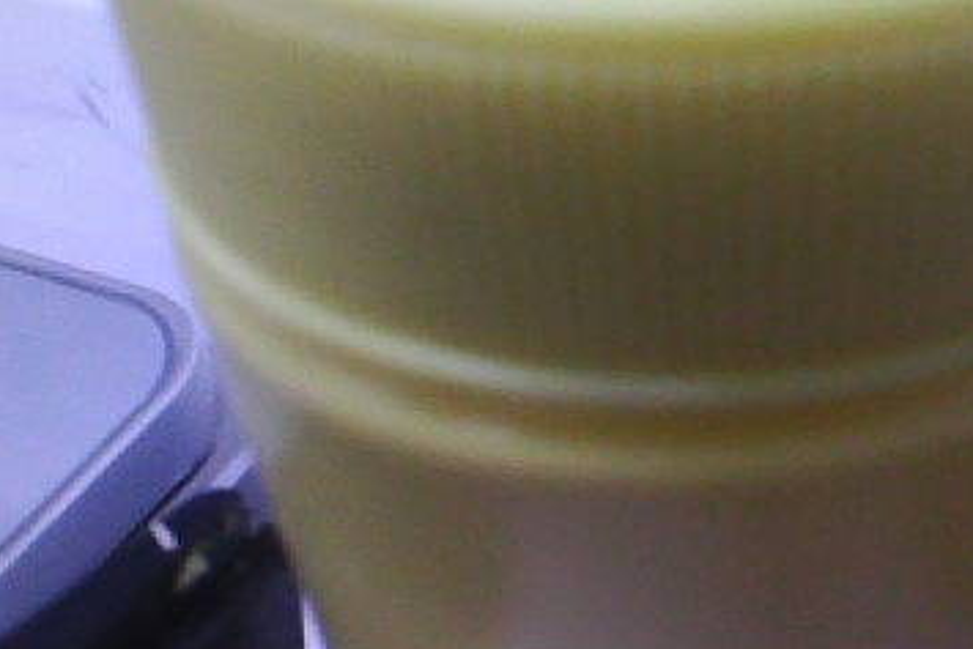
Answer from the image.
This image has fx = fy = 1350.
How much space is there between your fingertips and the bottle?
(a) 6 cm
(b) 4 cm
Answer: (a)
